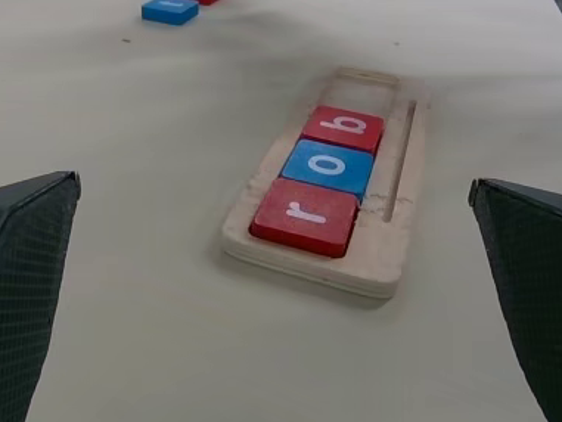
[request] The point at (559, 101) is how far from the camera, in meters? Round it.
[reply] 0.34 meters
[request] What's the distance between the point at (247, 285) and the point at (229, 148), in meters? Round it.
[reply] 0.09 meters
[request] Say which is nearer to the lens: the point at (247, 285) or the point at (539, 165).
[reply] the point at (247, 285)
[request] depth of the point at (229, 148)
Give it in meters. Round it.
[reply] 0.27 meters
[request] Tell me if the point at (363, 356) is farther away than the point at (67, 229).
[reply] yes
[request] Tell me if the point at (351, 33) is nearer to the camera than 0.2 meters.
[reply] no
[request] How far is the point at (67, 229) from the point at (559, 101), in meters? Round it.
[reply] 0.32 meters
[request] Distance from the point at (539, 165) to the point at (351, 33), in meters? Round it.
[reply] 0.17 meters
